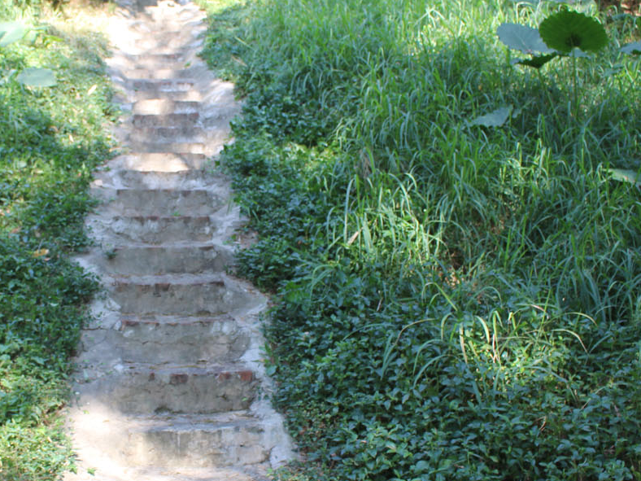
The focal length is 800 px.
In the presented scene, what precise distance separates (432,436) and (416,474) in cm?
19

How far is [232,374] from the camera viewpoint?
4.60m

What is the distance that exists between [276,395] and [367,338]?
23.5 inches

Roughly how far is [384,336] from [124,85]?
5.04 meters

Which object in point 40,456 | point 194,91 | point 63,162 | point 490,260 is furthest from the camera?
point 194,91

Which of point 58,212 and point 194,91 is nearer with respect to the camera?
point 58,212

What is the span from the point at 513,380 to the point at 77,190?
3.52 m

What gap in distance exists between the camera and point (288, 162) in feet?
19.9

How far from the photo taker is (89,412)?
426 cm

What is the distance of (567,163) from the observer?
17.7 feet

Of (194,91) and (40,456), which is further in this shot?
(194,91)

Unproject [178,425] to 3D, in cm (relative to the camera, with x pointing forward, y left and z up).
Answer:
(431, 78, -102)

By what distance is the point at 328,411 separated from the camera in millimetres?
4272

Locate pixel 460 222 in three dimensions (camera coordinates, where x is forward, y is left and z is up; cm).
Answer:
(506, -84, 11)

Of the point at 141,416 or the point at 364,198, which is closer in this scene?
the point at 141,416

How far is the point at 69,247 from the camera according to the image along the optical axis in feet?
17.6

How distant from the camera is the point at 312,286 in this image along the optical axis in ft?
16.0

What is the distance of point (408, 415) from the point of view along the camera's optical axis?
13.4 ft

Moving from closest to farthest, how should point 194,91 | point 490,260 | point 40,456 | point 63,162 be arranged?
point 40,456, point 490,260, point 63,162, point 194,91

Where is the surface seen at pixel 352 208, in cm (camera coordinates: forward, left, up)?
(531, -20, 20)

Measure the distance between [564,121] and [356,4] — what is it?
3274 millimetres

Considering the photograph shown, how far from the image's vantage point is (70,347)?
458 centimetres

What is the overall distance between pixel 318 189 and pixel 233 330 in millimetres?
1292
